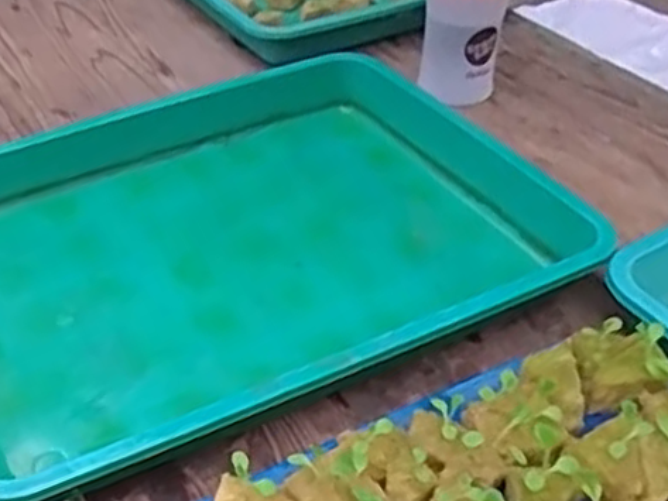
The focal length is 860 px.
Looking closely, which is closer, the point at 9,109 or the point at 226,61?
the point at 9,109

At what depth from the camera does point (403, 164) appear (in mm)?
688

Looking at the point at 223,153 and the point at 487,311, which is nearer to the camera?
the point at 487,311

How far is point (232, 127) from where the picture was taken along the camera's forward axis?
2.306 feet

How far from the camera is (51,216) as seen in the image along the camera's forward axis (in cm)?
62.9

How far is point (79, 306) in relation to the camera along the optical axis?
554mm

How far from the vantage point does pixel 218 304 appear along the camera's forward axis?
1.835 feet

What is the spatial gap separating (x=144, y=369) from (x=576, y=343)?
0.795ft

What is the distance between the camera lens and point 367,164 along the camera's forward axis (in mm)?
687

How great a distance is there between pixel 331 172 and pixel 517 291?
0.695ft

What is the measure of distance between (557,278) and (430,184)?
0.166 meters

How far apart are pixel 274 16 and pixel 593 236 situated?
0.423 metres

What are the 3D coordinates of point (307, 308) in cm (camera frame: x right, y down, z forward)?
(-1.8, 3.7, 56.5)

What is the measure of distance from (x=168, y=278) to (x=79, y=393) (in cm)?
10.9

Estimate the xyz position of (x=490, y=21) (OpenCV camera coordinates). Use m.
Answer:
(0.123, -0.184, 0.722)

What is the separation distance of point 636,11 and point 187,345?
1058mm

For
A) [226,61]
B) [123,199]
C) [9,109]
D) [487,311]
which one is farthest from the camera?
[226,61]

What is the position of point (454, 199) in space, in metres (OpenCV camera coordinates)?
(0.086, -0.037, 0.651)

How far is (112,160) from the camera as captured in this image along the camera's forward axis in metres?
0.659

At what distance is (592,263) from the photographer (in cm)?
53.8

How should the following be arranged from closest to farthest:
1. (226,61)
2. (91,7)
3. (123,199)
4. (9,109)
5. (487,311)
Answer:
(487,311), (123,199), (9,109), (226,61), (91,7)

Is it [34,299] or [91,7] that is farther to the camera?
[91,7]

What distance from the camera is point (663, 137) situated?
2.386ft
